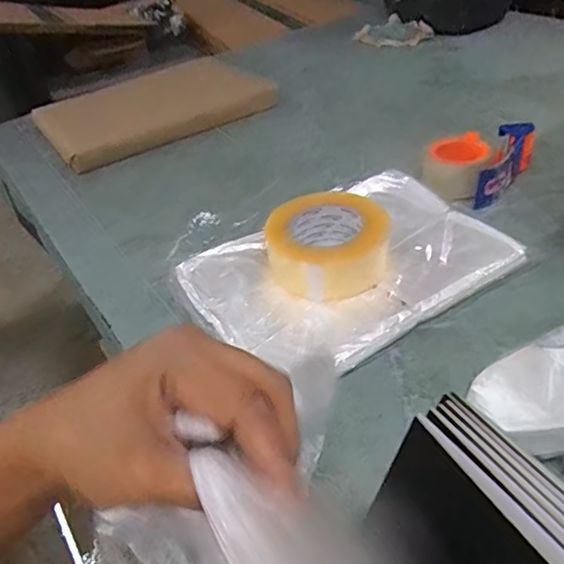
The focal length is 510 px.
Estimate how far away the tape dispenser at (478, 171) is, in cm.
70.4
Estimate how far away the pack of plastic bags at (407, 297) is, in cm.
57.7
